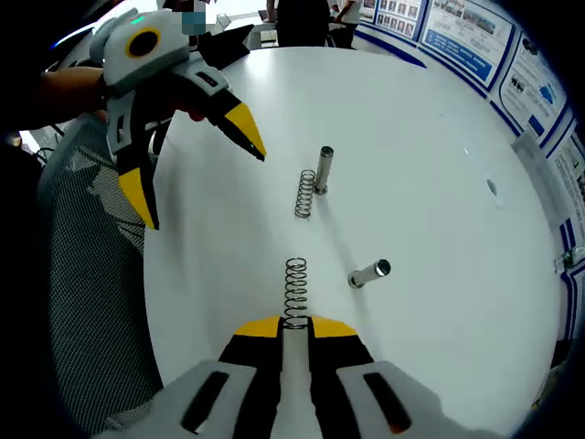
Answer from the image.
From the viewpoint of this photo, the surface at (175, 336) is 14.0 centimetres away.
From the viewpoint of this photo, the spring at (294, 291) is 16.3 centimetres away.
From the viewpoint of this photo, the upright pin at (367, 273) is 13.0 centimetres away.
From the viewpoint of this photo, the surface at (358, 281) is 15.3 centimetres away.
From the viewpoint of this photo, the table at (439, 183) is 22.0 centimetres away.
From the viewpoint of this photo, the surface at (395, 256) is 17.7 centimetres away.
